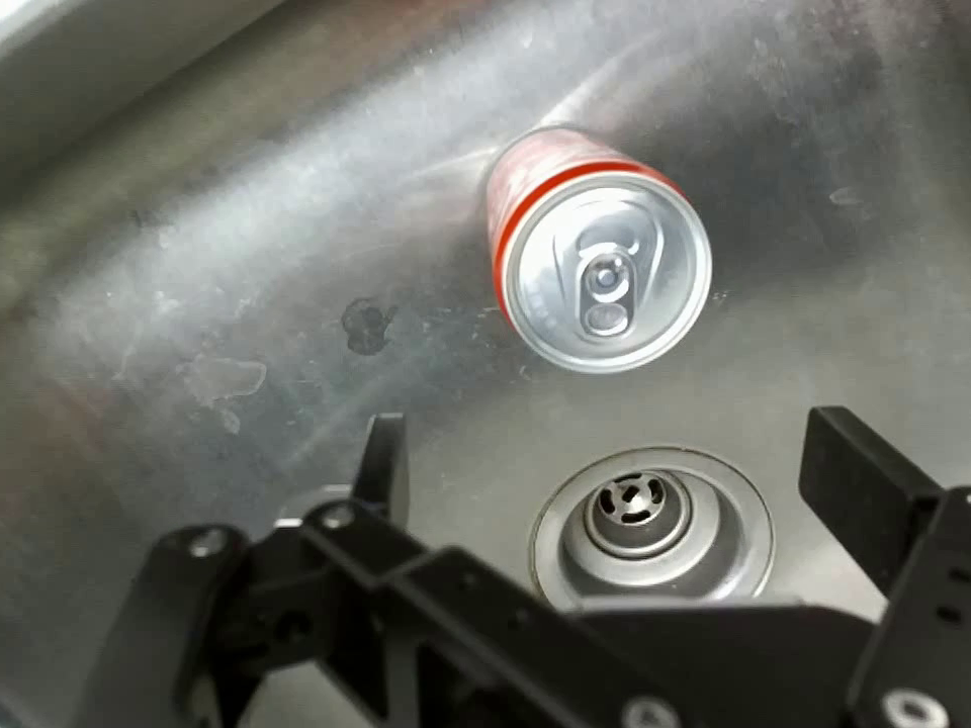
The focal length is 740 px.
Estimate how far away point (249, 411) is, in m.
0.306
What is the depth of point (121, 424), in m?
0.297
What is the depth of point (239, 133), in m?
0.264
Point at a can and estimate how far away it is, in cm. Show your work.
Pixel: (601, 246)
Edge pixels: (539, 353), (636, 161)
Apparent size = √((636 − 539)² + (353 − 161)²) = 215 px
True size ≈ 5.4 cm
Distance from the camera = focal length × true size ÷ apparent size = 740 × 5.4 ÷ 215 = 18.6 cm
